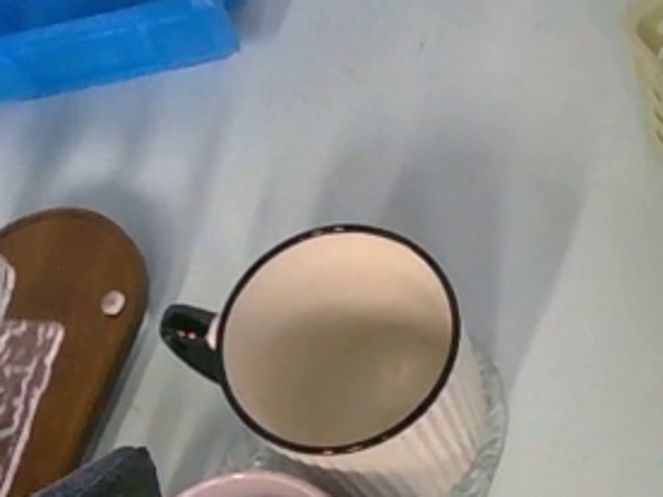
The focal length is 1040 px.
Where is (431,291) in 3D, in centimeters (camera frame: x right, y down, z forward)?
(3.7, 1.6, 37.7)

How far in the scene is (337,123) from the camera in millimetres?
537

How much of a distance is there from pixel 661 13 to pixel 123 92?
0.971 ft

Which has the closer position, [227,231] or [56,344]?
[56,344]

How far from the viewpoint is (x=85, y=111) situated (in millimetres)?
586

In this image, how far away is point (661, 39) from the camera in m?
0.433

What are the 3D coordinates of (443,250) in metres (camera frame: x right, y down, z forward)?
(0.053, 0.002, 0.484)

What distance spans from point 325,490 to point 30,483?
0.163m

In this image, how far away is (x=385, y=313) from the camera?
1.360 feet

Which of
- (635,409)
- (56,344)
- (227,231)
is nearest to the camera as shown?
(635,409)

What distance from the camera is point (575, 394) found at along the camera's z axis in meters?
0.432

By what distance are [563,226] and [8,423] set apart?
0.839 ft

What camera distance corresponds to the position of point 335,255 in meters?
0.390

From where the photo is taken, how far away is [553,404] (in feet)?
1.421

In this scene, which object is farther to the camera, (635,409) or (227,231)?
(227,231)

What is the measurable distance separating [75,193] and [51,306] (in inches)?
3.36

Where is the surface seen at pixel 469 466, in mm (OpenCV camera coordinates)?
(57, 90, 418)

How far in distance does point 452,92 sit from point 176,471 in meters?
0.230

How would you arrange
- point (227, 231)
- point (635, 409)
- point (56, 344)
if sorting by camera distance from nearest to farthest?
1. point (635, 409)
2. point (56, 344)
3. point (227, 231)

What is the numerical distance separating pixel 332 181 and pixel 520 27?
12.6cm

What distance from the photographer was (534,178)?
490mm

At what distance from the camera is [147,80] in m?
0.584
